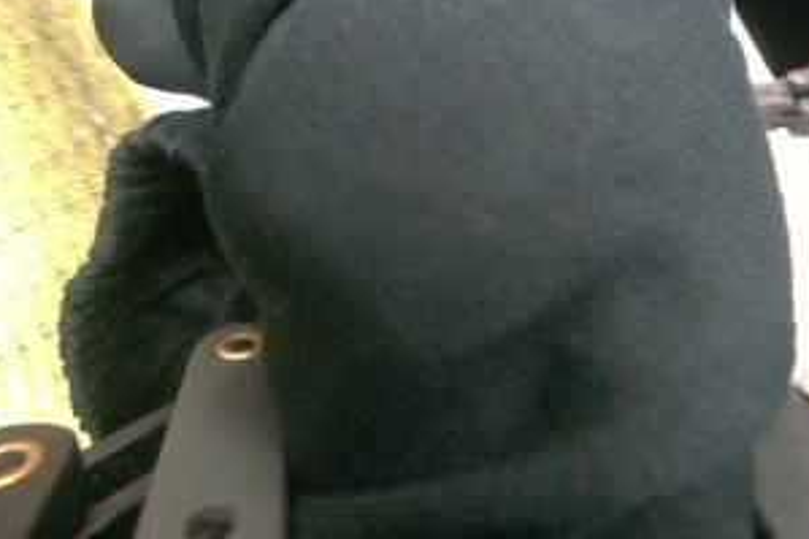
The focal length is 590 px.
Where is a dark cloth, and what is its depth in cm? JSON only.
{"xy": [493, 201], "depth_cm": 5.7}
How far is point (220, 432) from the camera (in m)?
0.07
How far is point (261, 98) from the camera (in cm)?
6.3
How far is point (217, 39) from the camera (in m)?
0.07
